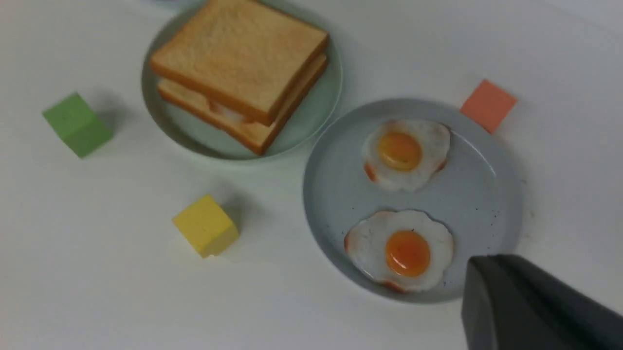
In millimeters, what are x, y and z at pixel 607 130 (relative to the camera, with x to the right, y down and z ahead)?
(277, -51, 429)

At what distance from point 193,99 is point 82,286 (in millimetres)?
183

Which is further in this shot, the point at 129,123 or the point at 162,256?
the point at 129,123

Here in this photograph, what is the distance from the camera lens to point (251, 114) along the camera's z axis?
0.373 metres

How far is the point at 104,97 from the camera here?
427 mm

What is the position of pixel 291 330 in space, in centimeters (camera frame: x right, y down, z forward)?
(-2.3, 11.6, 34.8)

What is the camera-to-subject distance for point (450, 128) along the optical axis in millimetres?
416

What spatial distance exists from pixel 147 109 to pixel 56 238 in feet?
0.436

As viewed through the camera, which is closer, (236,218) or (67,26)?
(236,218)

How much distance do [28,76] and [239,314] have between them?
12.38 inches

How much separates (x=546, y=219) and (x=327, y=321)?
0.696ft

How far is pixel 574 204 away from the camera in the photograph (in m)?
0.397

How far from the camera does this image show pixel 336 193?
39.1cm

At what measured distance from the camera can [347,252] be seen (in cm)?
36.9

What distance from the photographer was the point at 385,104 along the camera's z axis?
0.411 meters

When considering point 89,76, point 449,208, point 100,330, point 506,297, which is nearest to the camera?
point 506,297

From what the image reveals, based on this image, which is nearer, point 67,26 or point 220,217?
point 220,217

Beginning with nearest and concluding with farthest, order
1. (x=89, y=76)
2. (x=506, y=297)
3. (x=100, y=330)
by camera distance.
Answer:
1. (x=506, y=297)
2. (x=100, y=330)
3. (x=89, y=76)

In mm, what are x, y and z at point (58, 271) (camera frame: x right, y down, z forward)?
(-214, 73, 362)

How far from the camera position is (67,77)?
17.09 inches

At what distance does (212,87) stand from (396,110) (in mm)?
168

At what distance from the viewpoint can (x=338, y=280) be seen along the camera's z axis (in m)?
0.364

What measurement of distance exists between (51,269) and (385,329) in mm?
275
